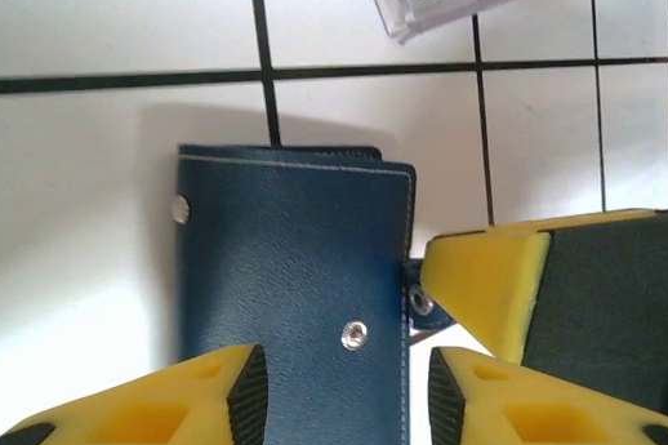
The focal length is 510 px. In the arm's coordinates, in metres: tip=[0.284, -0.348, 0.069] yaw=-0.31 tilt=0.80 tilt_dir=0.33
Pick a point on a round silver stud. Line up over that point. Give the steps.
Round silver stud: at (356, 332)
Where the gripper would land: (230, 314)
Error right in the image ≈ 0.039 m
Error up in the image ≈ -0.011 m
Image right, in the arm's axes = (cos(yaw), sin(yaw)) = (cos(-0.31), sin(-0.31)) = (0.952, -0.305)
Image up, in the arm's axes = (-sin(yaw), cos(yaw)) = (0.305, 0.952)
Move = error right × image right + error up × image up = 0.039 × (0.952, -0.305) + (-0.011) × (0.305, 0.952) = (0.034, -0.022) m
Target = tip + move = (0.284, -0.348) + (0.034, -0.022) = (0.318, -0.370) m
Length of the move = √(0.034² + (-0.022)²) = 0.040 m
Lined up before moving (within 0.02 m)? 0.040 ≥ 0.02, so no
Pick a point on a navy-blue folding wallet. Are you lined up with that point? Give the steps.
Navy-blue folding wallet: at (295, 235)
Where the gripper would land: (230, 314)
Error right in the image ≈ 0.018 m
Error up in the image ≈ 0.019 m
Image right, in the arm's axes = (cos(yaw), sin(yaw)) = (cos(-0.31), sin(-0.31)) = (0.952, -0.305)
Image up, in the arm's axes = (-sin(yaw), cos(yaw)) = (0.305, 0.952)
Move = error right × image right + error up × image up = 0.018 × (0.952, -0.305) + 0.019 × (0.305, 0.952) = (0.023, 0.013) m
Target = tip + move = (0.284, -0.348) + (0.023, 0.013) = (0.307, -0.335) m
Length of the move = √(0.023² + 0.013²) = 0.026 m
Lined up (within 0.02 m)? 0.026 ≥ 0.02, so no
